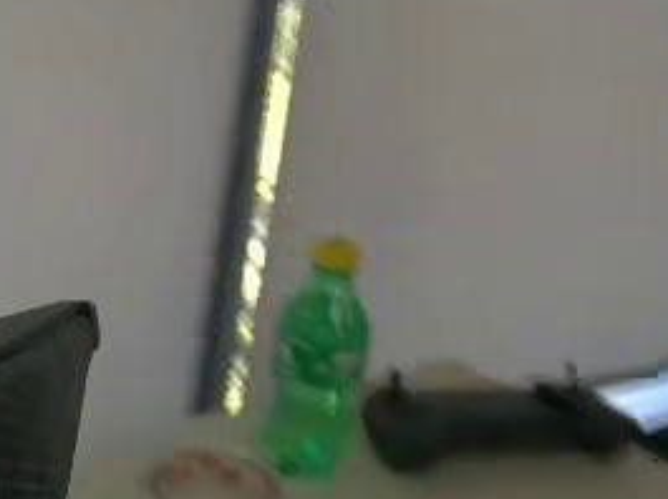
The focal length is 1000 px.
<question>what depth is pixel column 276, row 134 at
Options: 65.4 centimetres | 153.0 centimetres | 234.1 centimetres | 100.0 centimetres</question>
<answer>100.0 centimetres</answer>
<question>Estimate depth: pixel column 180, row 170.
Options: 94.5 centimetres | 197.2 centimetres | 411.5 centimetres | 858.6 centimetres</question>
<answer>94.5 centimetres</answer>
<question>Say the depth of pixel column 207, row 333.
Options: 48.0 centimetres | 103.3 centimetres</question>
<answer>103.3 centimetres</answer>
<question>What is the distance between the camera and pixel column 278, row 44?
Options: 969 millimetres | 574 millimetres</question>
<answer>969 millimetres</answer>
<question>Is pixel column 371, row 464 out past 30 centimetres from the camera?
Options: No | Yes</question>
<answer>Yes</answer>
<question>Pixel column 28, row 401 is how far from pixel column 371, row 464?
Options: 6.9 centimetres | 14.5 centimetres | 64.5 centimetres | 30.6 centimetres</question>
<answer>64.5 centimetres</answer>
